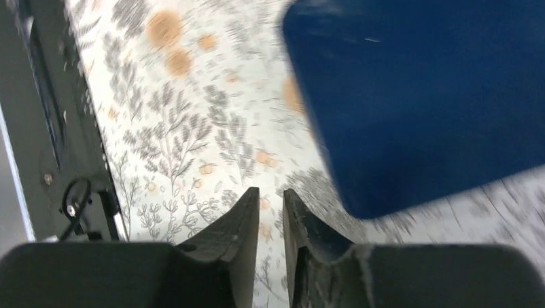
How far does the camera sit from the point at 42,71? Measured from the camera, the point at 42,71 is 35 cm away.
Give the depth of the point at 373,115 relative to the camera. The distance between the lens and the point at 373,115 is 22 cm.
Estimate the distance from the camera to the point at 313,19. The distance between the lens and the point at 313,19 is 23 cm.
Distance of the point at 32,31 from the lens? The distance from the camera to the point at 32,31 is 35 cm.
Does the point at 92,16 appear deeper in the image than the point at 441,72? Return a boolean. True
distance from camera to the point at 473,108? The point at 473,108 lies at roughly 20 cm from the camera.
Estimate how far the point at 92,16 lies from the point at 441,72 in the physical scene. The direct distance between the point at 441,72 and the point at 92,16 works out to 37 cm.
